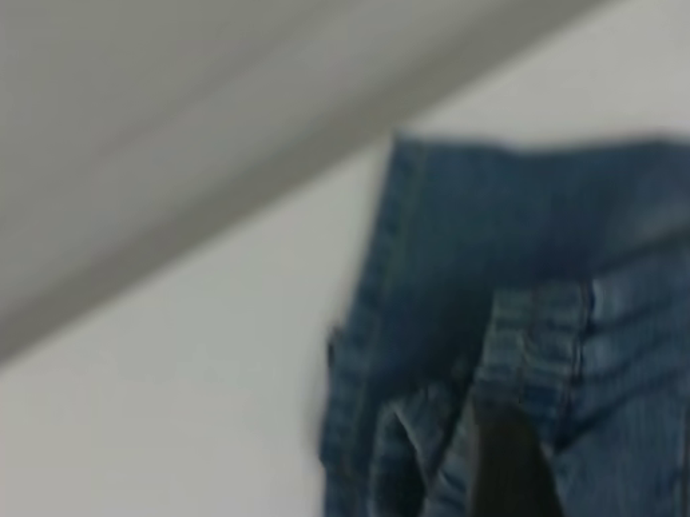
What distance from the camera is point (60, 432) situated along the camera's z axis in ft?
1.427

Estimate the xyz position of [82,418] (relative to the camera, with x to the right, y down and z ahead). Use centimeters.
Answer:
(-13.9, 8.5, 43.5)

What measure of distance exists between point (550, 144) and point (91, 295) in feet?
0.856

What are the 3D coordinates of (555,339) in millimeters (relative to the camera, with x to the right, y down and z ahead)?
(102, 40, 397)

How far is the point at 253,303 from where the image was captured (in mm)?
435

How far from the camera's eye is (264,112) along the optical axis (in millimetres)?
463

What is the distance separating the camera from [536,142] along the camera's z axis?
433 millimetres

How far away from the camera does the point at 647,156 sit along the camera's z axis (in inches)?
16.68

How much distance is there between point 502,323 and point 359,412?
0.084m

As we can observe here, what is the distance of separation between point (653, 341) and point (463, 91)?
0.164 metres

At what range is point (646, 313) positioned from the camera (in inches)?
15.65

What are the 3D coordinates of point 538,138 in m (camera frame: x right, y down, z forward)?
(0.102, -0.063, 0.433)

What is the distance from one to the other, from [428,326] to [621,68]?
6.71 inches

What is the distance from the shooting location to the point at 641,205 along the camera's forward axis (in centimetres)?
41.8

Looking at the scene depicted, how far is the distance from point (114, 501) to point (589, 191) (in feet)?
0.960

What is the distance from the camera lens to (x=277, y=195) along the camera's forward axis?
0.449 meters

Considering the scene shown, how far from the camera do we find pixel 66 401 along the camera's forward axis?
0.438 meters

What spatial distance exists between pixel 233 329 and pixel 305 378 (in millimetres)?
47
